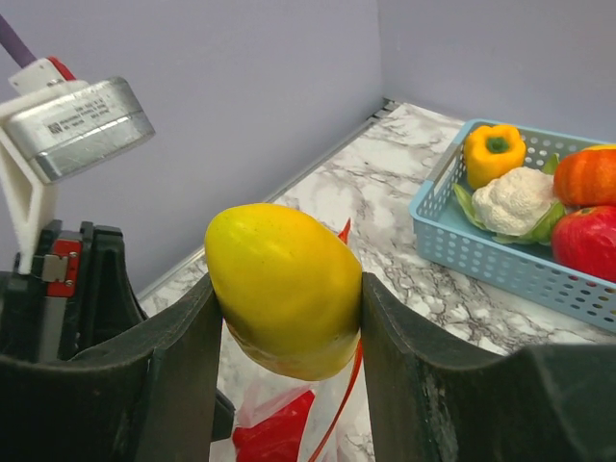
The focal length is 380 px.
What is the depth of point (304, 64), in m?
0.607
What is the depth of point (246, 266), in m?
0.112
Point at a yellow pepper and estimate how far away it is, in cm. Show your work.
Location: (495, 149)
Edge pixels: (477, 128), (503, 174)
Size in the image = √((503 - 477)² + (174 - 128)²) = 53 px
True size ≈ 7.0 cm
Depth = focal length · true size / size in the image = 380 · 7.0 / 53 = 50.2 cm
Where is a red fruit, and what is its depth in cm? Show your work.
Location: (584, 235)
Edge pixels: (583, 209), (583, 271)
Size in the image = 271 - 209 = 62 px
True size ≈ 6.2 cm
Depth = focal length · true size / size in the image = 380 · 6.2 / 62 = 38.0 cm
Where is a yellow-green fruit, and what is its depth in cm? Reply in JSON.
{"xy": [285, 276], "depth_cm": 11.3}
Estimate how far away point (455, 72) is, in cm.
62.9
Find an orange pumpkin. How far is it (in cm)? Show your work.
Location: (584, 177)
Edge pixels: (584, 150), (584, 206)
Size in the image = 206 - 150 = 56 px
True size ≈ 5.5 cm
Depth = focal length · true size / size in the image = 380 · 5.5 / 56 = 37.3 cm
